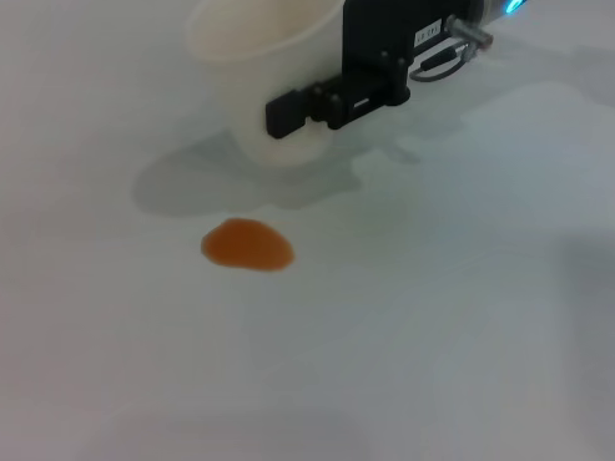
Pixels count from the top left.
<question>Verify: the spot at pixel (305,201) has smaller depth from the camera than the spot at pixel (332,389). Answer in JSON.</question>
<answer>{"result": false}</answer>
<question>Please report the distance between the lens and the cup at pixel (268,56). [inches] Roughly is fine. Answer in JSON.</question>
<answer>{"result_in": 13}</answer>
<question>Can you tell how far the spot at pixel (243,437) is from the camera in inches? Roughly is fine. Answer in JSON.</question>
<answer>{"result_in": 11}</answer>
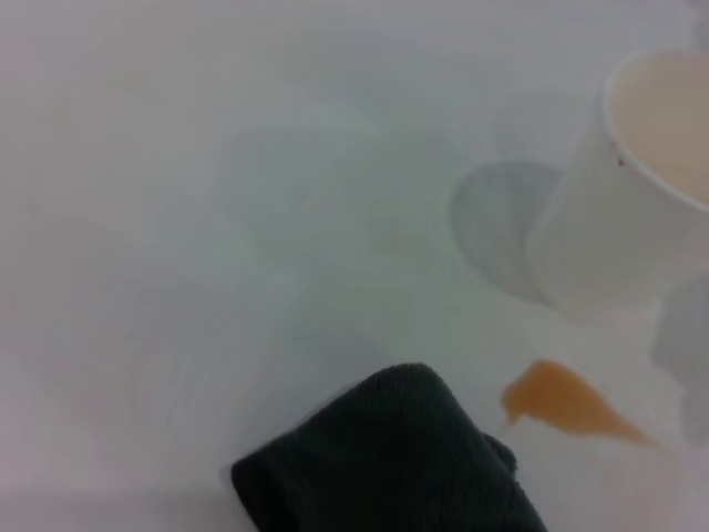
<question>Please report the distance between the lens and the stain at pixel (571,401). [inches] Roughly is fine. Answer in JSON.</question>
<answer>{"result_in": 9}</answer>
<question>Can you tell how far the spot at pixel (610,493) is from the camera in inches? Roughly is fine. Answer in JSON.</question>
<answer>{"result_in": 9}</answer>
